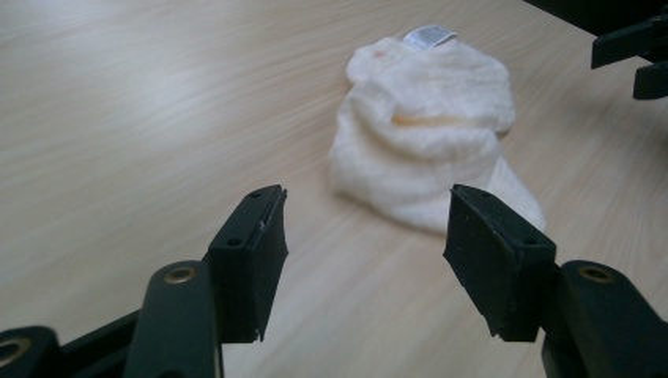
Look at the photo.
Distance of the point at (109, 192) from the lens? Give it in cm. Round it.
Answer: 19 centimetres
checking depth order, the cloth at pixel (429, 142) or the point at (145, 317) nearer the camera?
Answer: the point at (145, 317)
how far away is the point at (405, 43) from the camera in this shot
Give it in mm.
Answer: 346 millimetres
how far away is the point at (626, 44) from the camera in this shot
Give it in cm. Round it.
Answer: 27 centimetres
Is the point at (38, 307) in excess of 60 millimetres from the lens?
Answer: yep
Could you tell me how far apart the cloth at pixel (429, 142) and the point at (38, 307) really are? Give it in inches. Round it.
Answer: 8 inches
